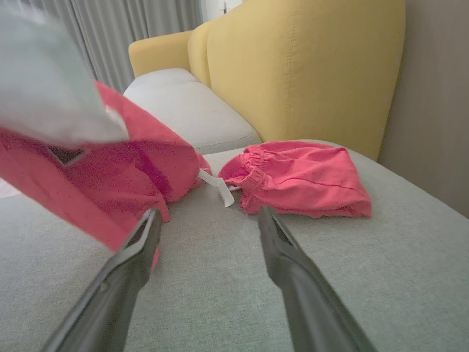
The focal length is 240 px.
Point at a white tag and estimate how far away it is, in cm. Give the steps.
Location: (211, 180)
Opposite edges: (203, 169), (233, 203)
Size in pixels = sqrt((233 - 203)**2 + (203 - 169)**2) = 45 px
Real size ~ 6.2 cm
Distance = focal length * real size / size in pixels = 240 * 6.2 / 45 = 33.1 cm
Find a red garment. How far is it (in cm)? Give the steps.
Location: (296, 176)
Opposite edges: (219, 173), (360, 183)
Size in pixels = sqrt((360 - 219)**2 + (183 - 173)**2) = 141 px
Real size ~ 17.6 cm
Distance = focal length * real size / size in pixels = 240 * 17.6 / 141 = 30.0 cm
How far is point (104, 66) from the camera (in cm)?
331.6
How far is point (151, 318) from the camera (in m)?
0.209
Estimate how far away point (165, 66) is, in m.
2.597
